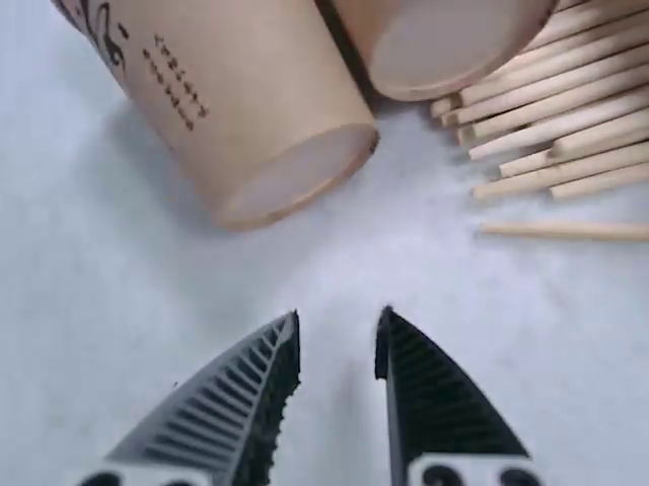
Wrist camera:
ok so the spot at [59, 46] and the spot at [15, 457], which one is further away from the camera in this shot the spot at [59, 46]
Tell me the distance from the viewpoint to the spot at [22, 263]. approx. 17.5cm
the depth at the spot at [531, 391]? approx. 12.9cm
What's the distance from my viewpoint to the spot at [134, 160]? approx. 17.4cm
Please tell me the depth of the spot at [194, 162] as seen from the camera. approx. 11.8cm
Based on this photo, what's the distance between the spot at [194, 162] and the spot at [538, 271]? approx. 10.3cm
